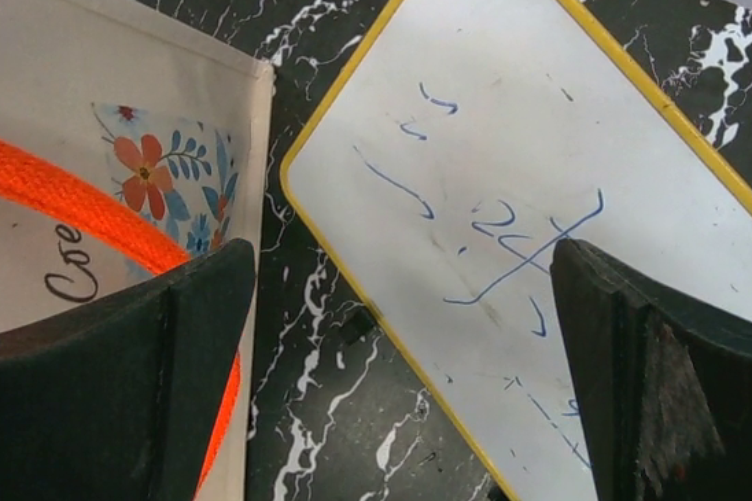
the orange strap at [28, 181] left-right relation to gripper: Left
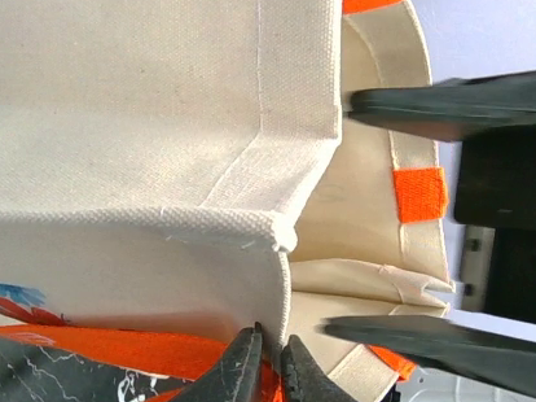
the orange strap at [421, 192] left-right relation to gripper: Right
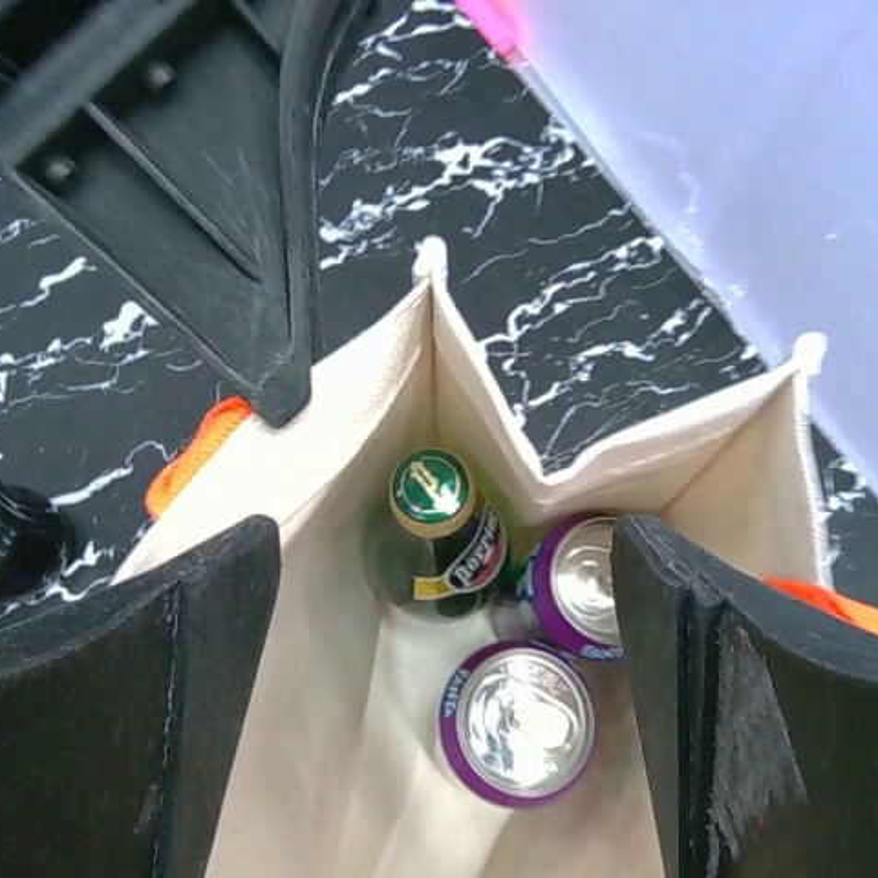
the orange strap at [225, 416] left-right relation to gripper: Left
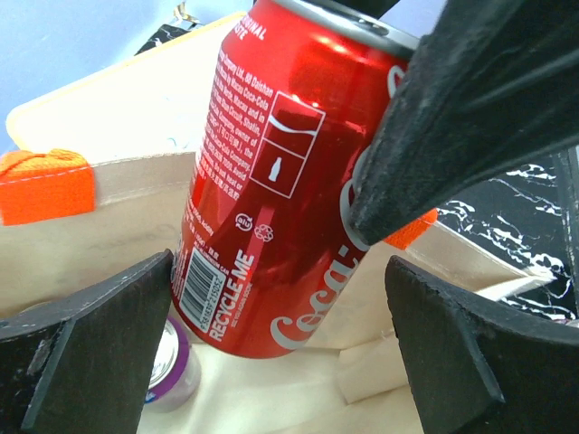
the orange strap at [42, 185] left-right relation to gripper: Left
